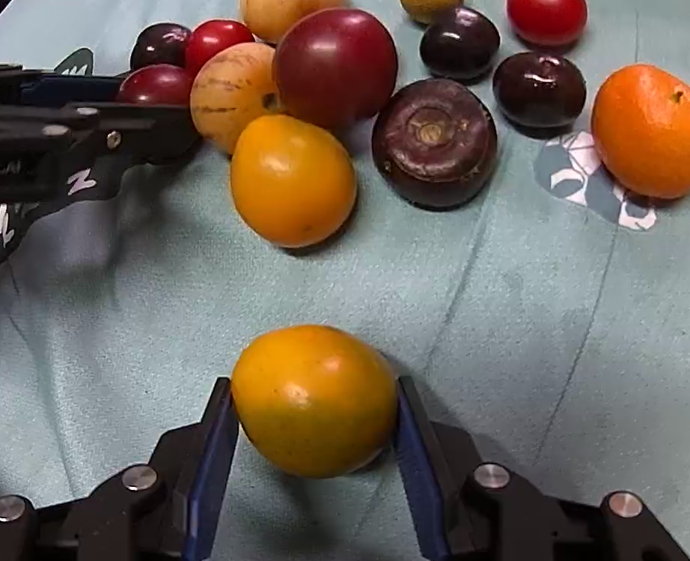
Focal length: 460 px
- Can you tell how far the tangerine @ <653, 129> is from the camera, in inches?
- 4.2 inches
- 7 inches — is point <282, 164> closer than that to the camera? (yes/no)
- Yes
- How far off is the yellow-orange fruit @ <315, 398> from whoever took this picture, in inches?
- 3.8 inches
- Which lies at a shorter distance from the camera: point <46, 112> or point <116, 13>?
- Point <46, 112>
- What's the distance between the yellow-orange fruit @ <315, 398> and the tangerine @ <653, 129>, in inches?
- 4.6 inches
- what depth is point <468, 108> at
Use inches.
- 5.2 inches
- For point <361, 308> and point <159, 211>, which is farther from the camera?
- Point <159, 211>
